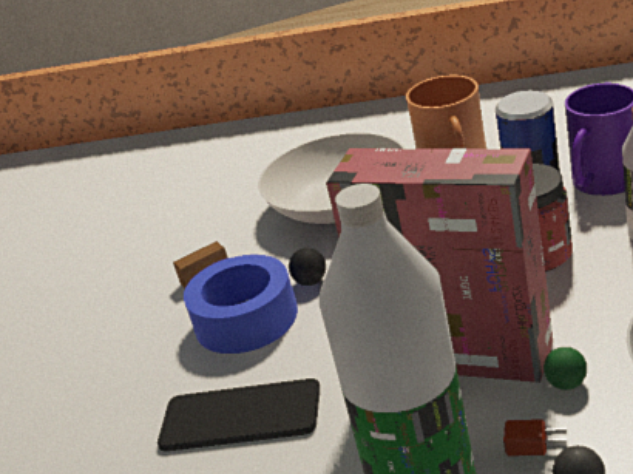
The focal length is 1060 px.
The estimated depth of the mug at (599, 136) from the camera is 1178 millimeters.
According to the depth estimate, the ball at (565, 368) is 936 millimeters from the camera.
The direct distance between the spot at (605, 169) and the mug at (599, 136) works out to 43 millimeters.
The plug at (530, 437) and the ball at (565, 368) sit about 81 millimeters from each other.
